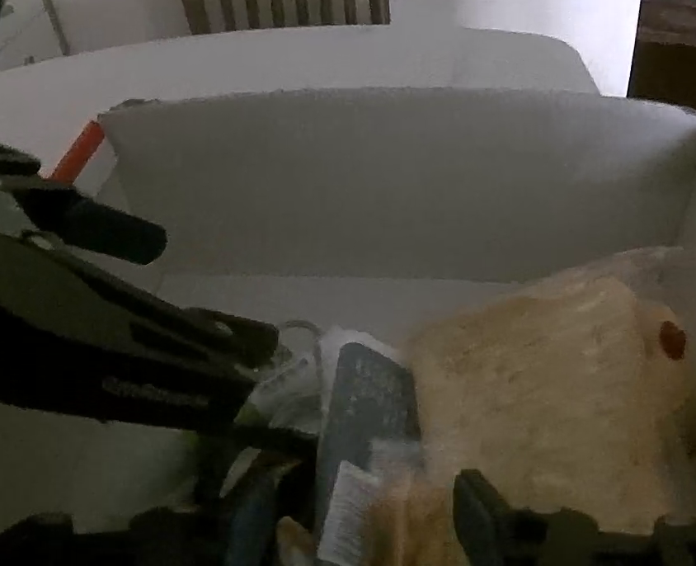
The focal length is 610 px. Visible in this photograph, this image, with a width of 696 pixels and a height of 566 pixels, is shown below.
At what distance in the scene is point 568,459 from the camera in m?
0.157

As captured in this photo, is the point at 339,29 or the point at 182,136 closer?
the point at 182,136

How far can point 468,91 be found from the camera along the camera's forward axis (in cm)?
24.0

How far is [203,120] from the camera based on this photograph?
266 millimetres

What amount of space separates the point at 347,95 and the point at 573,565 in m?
0.214

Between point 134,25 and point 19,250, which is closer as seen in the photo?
point 19,250

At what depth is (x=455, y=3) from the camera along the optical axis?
1176mm

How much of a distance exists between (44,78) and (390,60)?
1.241 feet

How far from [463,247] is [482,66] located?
248 mm

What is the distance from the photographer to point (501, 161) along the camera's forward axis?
0.258 meters

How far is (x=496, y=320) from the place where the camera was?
0.642 feet

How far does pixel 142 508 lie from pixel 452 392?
146 mm

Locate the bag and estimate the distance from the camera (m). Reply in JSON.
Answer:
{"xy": [545, 387], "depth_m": 0.172}

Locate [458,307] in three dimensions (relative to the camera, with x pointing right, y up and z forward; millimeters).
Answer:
(55, -12, 303)

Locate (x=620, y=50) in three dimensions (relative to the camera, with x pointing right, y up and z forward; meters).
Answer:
(0.588, 0.521, 1.188)

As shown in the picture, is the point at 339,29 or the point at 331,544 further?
the point at 339,29

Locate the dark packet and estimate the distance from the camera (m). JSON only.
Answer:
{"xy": [364, 420], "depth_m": 0.194}

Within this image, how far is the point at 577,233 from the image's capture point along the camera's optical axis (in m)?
0.278

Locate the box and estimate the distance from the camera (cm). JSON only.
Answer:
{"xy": [405, 189], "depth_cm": 27.9}

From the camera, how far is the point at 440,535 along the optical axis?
166mm
